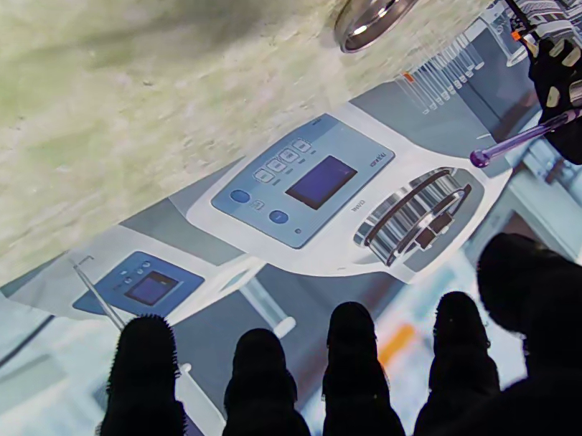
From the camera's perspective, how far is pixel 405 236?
2.414 feet

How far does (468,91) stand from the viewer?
100.1 cm

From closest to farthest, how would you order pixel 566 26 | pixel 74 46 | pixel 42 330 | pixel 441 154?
pixel 74 46 < pixel 42 330 < pixel 441 154 < pixel 566 26

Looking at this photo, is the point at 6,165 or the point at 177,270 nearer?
the point at 6,165

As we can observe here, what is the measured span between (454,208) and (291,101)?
45.5 centimetres

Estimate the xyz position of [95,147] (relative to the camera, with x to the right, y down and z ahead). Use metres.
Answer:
(-0.158, -0.058, 0.353)

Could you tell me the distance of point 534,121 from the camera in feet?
3.458

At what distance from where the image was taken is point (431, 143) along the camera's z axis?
866mm

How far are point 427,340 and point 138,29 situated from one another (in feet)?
2.036

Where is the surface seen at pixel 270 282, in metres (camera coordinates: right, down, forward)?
(-0.028, 0.101, 0.627)

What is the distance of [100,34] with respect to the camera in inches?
9.69

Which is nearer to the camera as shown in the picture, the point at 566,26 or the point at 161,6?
the point at 161,6

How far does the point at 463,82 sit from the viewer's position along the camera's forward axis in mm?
1007

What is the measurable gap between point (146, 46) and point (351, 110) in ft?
1.967

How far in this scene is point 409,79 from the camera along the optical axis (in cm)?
93.0

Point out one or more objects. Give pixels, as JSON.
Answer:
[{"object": "rod", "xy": [521, 140]}, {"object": "dish", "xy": [387, 1]}]

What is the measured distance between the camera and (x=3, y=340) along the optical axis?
1.750 ft

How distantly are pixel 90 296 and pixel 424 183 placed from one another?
62.6cm
